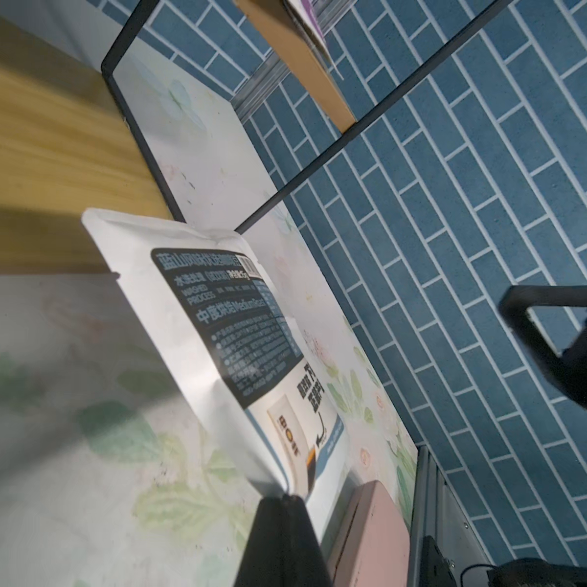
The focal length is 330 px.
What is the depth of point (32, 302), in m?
0.175
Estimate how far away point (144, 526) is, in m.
0.170
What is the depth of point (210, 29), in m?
0.517
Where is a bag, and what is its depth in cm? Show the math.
Location: (194, 284)
Endpoints: (157, 218), (329, 514)
Apparent size = sqrt((329 - 157)**2 + (514 - 218)**2) = 342 px
Physical size ~ 11.7 cm
Depth = focal length * physical size / apparent size = 330 * 11.7 / 342 = 11.3 cm
